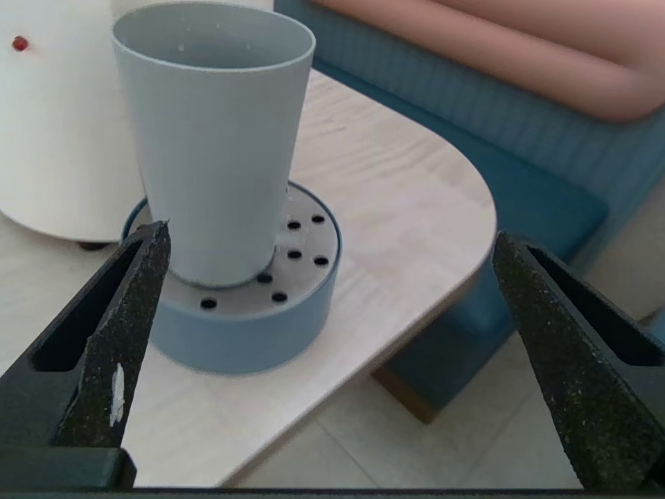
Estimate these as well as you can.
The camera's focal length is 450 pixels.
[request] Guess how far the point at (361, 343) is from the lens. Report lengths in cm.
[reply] 26.3 cm.
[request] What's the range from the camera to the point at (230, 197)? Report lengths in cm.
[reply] 18.1 cm.
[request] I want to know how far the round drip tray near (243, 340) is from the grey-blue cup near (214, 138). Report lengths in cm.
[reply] 9.9 cm.
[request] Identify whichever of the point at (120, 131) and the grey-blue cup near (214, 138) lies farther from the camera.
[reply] The point at (120, 131).
